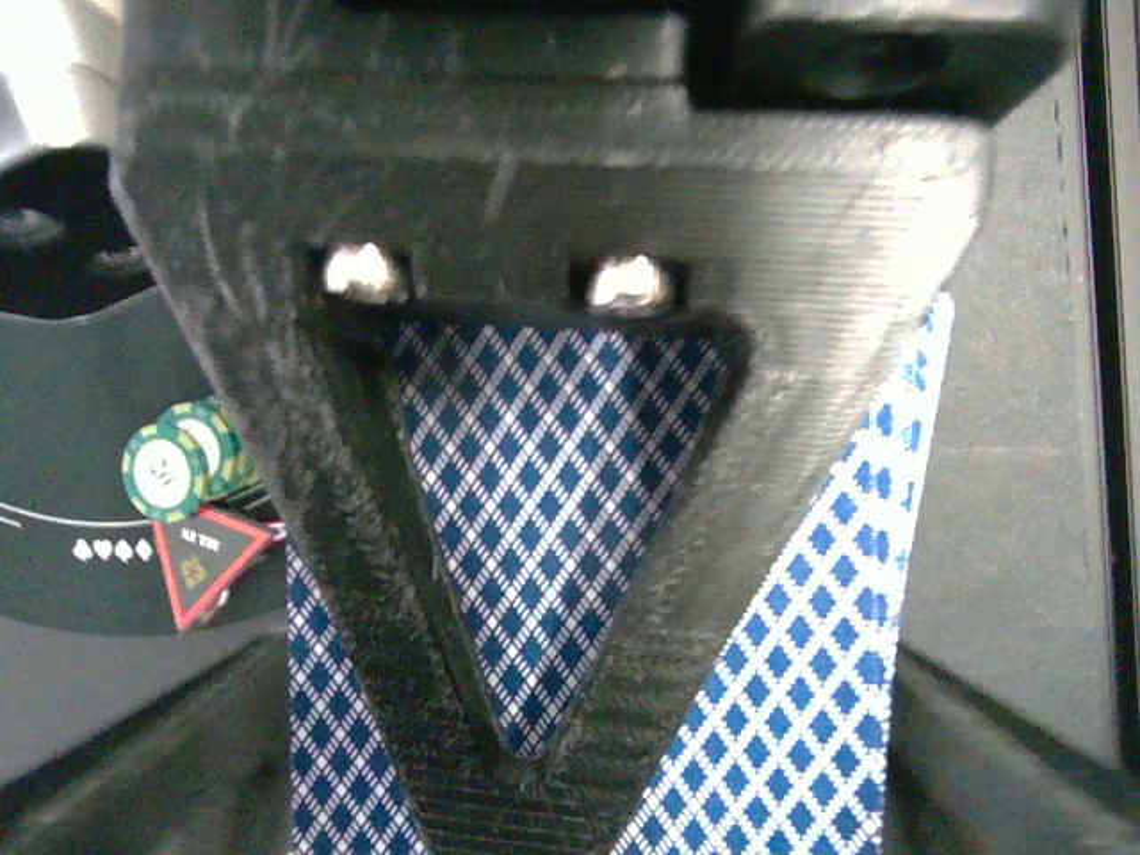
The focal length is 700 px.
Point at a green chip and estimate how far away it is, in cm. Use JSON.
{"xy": [164, 462], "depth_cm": 27.8}
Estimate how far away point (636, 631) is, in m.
0.062
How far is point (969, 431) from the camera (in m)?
0.232
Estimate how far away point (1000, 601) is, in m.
0.233
